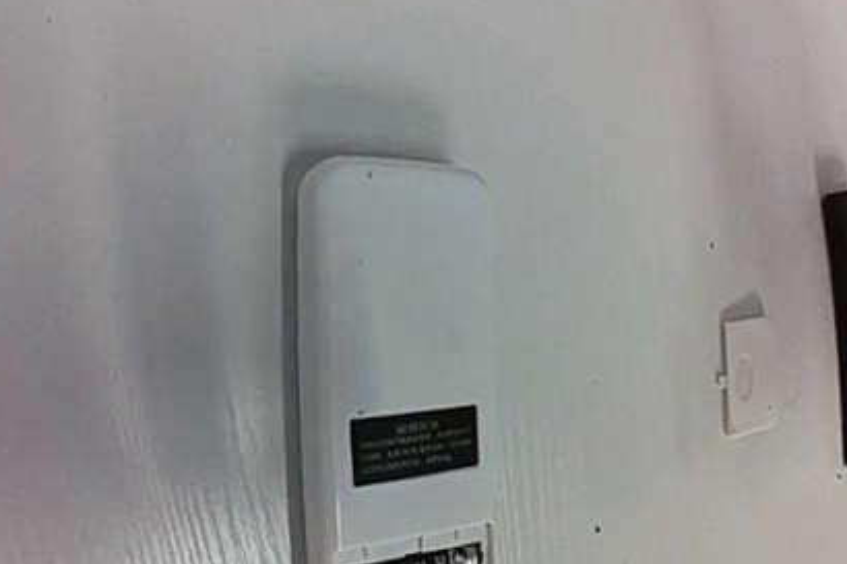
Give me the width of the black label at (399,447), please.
1.7 centimeters.
